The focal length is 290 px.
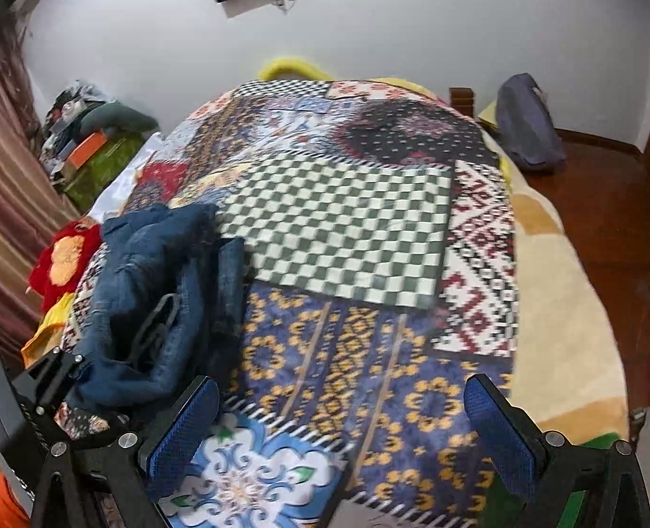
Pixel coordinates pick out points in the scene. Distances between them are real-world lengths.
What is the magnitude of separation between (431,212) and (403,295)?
0.347 feet

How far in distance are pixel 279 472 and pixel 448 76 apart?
153.9 centimetres

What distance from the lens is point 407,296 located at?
24.4cm

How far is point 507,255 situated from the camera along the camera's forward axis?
230 mm

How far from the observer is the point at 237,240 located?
11.82 inches

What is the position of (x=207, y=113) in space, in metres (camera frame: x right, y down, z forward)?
(-0.309, -0.399, 0.647)

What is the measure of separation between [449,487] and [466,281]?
16.9 centimetres

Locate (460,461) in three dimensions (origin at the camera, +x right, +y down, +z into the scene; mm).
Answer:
(92, 133, 149)

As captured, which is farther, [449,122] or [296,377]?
[449,122]

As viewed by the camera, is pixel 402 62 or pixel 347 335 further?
pixel 402 62

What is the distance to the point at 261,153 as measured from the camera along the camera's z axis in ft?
1.361

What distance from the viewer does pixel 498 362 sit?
18.1 cm

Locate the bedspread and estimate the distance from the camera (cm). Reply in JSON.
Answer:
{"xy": [347, 237], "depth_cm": 30.7}

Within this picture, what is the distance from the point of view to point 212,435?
0.685ft

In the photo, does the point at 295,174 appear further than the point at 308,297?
Yes

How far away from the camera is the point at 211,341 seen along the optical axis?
9.19 inches

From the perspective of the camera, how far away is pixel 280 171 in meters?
0.375

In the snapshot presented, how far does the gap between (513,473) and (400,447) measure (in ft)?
0.465
